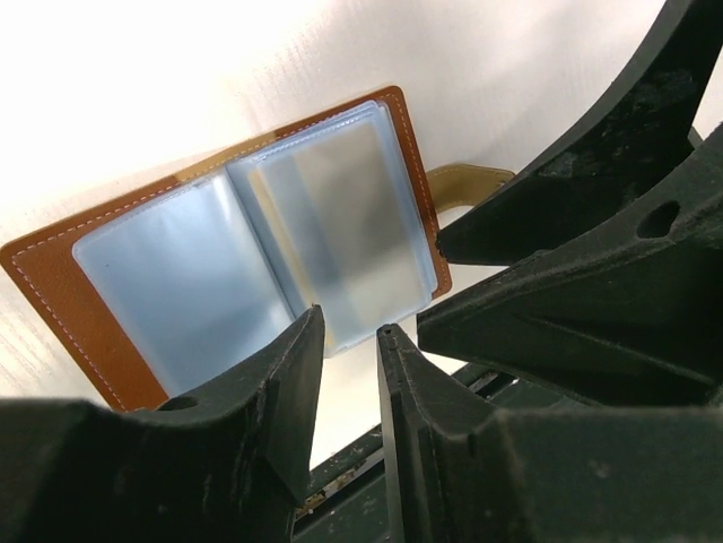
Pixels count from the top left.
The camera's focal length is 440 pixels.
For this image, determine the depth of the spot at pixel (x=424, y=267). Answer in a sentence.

The spot at pixel (x=424, y=267) lies at roughly 21.2 cm from the camera.

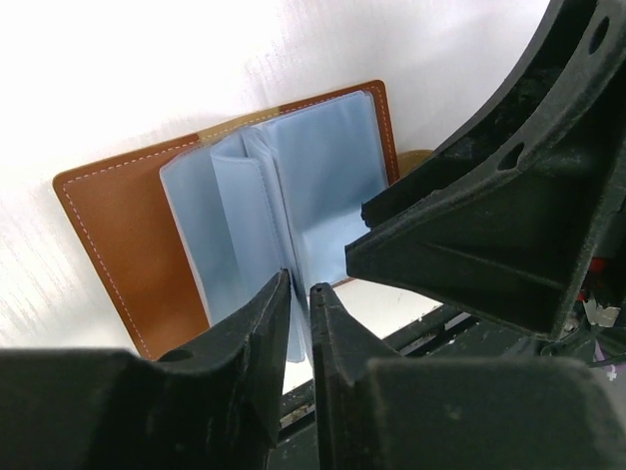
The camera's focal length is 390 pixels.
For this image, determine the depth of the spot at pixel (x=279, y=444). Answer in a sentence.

The spot at pixel (x=279, y=444) lies at roughly 25.6 cm from the camera.

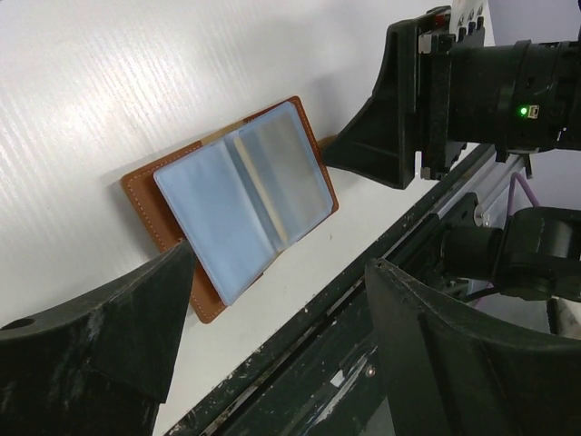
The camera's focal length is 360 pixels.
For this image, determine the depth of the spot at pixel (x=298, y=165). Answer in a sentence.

The spot at pixel (x=298, y=165) lies at roughly 28.4 cm from the camera.

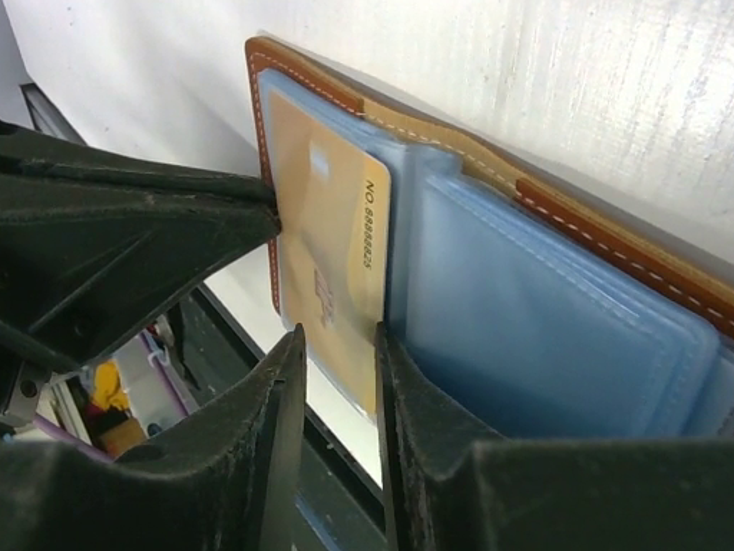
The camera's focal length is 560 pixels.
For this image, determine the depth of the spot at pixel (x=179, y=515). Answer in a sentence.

The spot at pixel (x=179, y=515) lies at roughly 5.1 cm from the camera.

